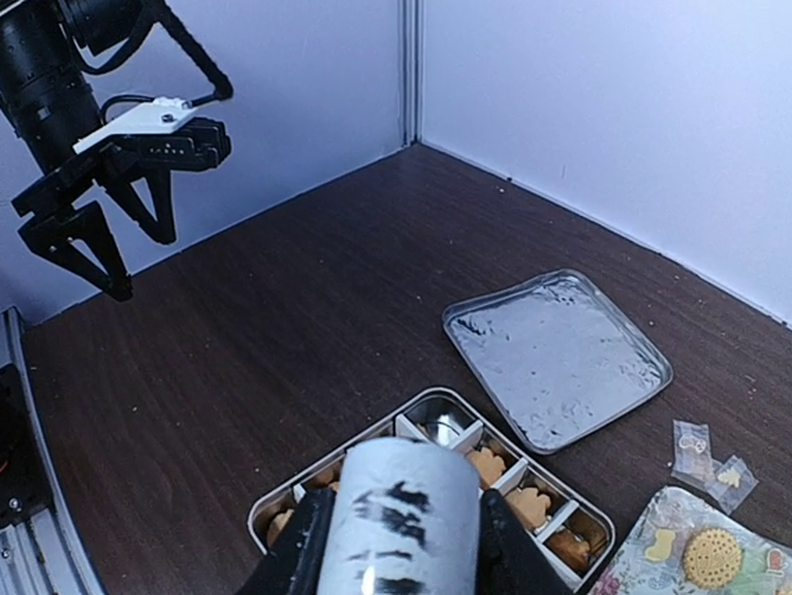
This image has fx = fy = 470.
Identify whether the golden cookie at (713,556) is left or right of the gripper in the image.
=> right
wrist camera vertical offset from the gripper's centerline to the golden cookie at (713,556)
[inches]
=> 8.6 inches down
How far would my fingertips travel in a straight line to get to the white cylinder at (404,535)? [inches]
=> 1.5 inches
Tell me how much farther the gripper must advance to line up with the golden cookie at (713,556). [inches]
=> 3.0 inches
